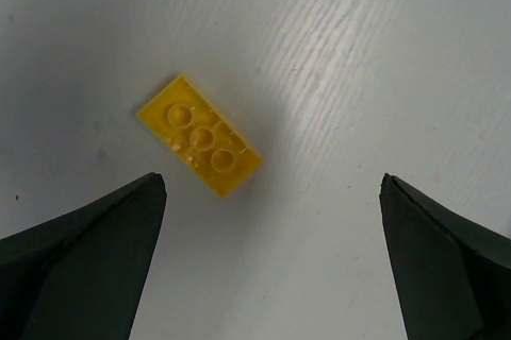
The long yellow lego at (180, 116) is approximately 3.1 cm in width.
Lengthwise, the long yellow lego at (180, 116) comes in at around 6.4 cm.
